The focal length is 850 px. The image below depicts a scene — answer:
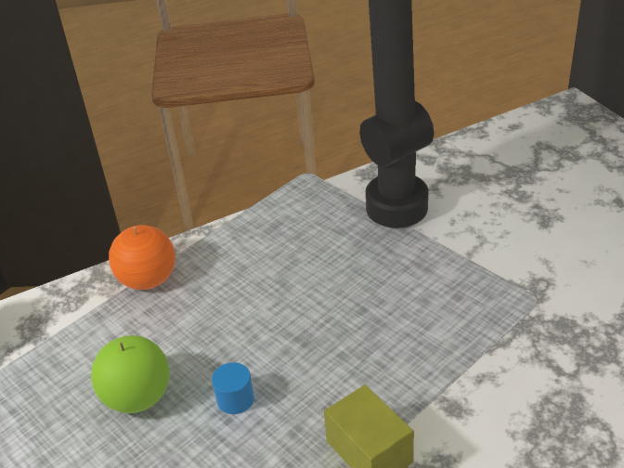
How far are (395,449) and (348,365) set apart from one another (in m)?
0.15

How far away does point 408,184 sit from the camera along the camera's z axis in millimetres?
1036

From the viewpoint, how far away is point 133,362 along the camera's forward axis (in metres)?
0.83

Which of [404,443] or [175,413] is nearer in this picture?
[404,443]

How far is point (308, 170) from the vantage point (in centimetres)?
245.0

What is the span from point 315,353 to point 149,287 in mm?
214

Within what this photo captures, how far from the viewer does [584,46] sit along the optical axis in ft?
4.02

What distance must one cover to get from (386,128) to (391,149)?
0.081 feet

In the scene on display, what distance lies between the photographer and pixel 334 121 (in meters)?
2.94

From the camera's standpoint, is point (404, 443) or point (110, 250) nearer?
point (404, 443)

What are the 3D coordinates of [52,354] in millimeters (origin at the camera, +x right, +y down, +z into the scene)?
(-288, 134, 938)

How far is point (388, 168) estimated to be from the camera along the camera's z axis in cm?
102.0

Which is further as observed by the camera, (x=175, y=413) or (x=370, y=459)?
(x=175, y=413)

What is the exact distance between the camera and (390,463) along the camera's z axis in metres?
0.78

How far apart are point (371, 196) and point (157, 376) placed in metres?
0.36

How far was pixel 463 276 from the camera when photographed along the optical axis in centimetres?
98.9

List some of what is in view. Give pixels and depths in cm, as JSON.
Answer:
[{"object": "cylinder", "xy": [233, 388], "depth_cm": 84.0}, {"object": "box", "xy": [369, 432], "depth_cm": 77.4}]

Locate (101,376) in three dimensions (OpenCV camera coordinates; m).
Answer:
(-0.206, 0.140, 0.829)
